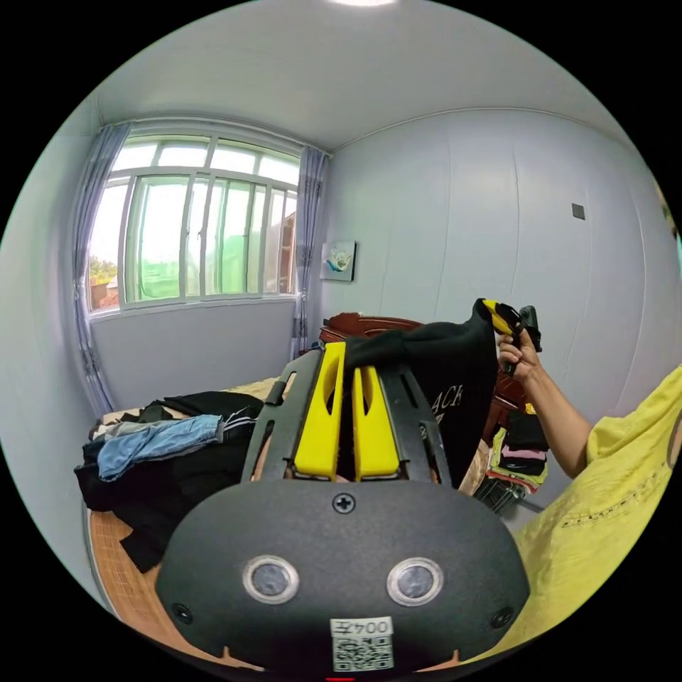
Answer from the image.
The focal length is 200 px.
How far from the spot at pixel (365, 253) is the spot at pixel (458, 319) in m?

1.59

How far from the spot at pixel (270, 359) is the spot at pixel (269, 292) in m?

1.12

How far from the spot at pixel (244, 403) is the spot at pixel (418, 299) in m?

2.12

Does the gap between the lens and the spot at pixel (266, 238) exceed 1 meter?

Yes.

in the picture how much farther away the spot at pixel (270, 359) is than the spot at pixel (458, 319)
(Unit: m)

1.35

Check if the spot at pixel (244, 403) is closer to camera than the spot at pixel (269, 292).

Yes.

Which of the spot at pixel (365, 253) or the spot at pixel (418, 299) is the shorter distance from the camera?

spot at pixel (418, 299)

